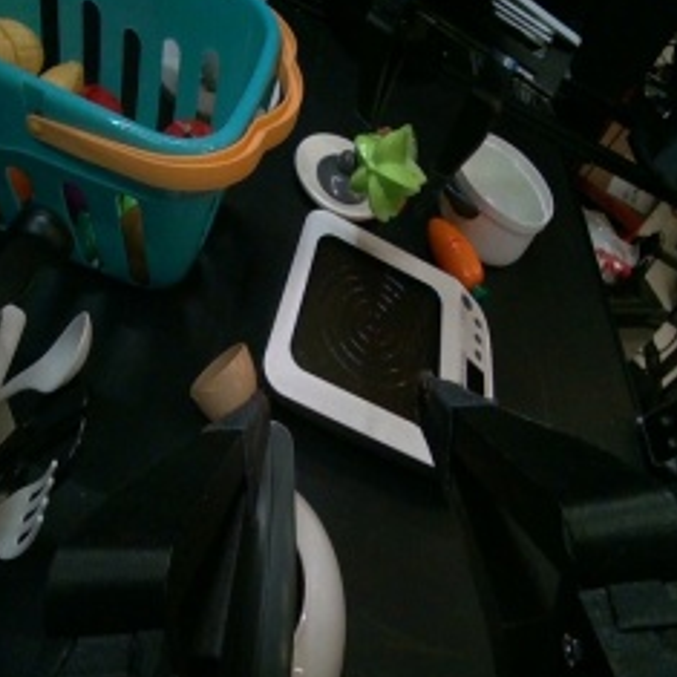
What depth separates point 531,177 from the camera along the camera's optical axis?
486mm

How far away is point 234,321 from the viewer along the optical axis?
12.81 inches

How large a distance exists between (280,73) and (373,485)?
21.3 centimetres

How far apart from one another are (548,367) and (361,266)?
0.202 metres

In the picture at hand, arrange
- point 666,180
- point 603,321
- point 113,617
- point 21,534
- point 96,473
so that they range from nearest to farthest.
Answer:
point 113,617 < point 21,534 < point 96,473 < point 603,321 < point 666,180

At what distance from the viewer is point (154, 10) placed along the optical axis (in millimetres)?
332

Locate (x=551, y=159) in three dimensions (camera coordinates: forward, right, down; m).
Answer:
(0.625, 0.297, -0.187)

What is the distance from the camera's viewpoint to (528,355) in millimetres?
426

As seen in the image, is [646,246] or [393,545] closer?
[393,545]

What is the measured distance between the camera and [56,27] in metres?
0.337

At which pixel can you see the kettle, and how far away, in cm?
[312,600], 21.4 cm

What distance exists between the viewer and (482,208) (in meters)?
0.433

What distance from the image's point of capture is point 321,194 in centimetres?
41.1

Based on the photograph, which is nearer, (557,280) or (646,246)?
(557,280)

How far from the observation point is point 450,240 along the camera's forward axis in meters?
0.426

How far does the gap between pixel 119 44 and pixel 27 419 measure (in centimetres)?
24.9

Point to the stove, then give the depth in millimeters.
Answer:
(367, 335), 331 millimeters

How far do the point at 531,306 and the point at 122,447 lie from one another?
0.387 meters

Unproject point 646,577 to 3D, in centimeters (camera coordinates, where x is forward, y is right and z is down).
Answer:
(7.1, 4.9, 2.8)
